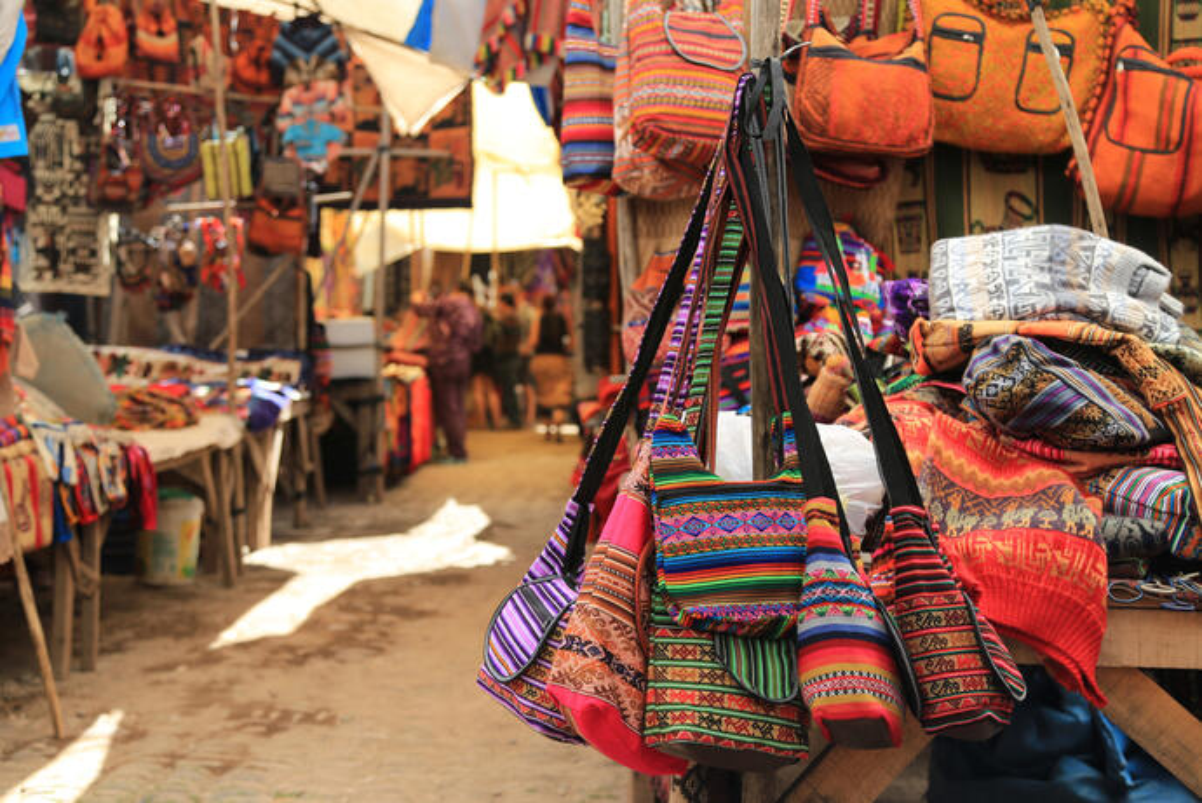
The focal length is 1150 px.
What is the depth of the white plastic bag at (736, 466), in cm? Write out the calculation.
Edges: (717, 422), (884, 494)
Physical span ≈ 31.9 cm
Apparent span = √((884 − 717)² + (494 − 422)²) = 182 px
Distance from the camera = focal length × physical span / apparent span = 1150 × 31.9 / 182 = 201.6 cm
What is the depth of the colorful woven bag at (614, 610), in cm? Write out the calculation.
Edges: (631, 480), (674, 776)
Physical span ≈ 39.7 cm
Apparent span = √((674 − 631)² + (776 − 480)²) = 299 px
Distance from the camera = focal length × physical span / apparent span = 1150 × 39.7 / 299 = 152.7 cm
